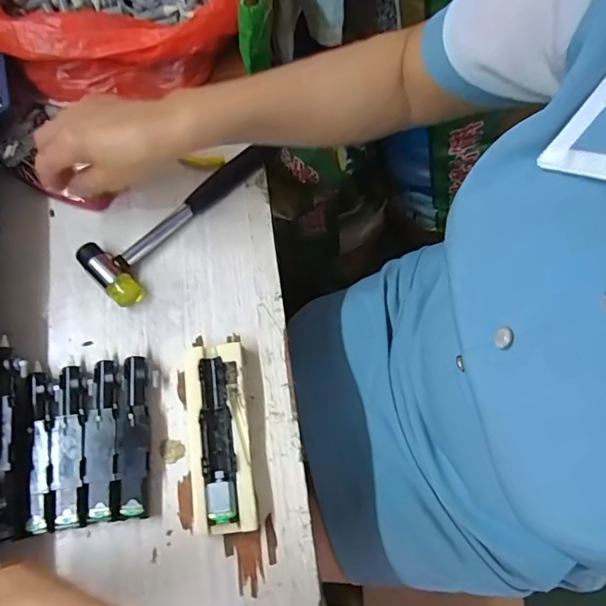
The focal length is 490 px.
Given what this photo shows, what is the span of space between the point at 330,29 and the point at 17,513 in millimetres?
510

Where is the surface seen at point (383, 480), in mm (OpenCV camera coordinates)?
(75, 169, 459)

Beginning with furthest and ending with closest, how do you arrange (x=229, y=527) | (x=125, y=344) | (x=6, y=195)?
(x=6, y=195)
(x=125, y=344)
(x=229, y=527)

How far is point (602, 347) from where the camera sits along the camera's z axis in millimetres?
231

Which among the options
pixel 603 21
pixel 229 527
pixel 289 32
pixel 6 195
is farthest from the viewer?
pixel 289 32

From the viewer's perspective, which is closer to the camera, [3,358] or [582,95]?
[582,95]

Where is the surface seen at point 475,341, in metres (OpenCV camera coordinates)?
(0.100, 0.023, 0.292)

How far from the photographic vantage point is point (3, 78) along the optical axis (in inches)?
17.66

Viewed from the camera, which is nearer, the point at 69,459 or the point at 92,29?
the point at 69,459

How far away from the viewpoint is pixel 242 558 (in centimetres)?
34.6

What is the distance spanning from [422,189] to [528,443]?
755mm

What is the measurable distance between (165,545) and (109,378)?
0.133 metres

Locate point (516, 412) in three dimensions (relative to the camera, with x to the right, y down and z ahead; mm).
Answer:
(111, 57, 259)

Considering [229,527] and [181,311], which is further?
[181,311]

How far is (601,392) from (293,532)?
0.754ft

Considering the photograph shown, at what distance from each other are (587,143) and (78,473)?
14.53 inches

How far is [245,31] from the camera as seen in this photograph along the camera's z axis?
38.8 cm

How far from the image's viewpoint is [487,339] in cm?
28.4

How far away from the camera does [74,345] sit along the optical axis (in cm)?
39.6

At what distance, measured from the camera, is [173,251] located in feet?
1.409

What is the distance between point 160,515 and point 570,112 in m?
0.355

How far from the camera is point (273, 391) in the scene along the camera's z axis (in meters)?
0.389

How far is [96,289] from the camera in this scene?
41.1cm
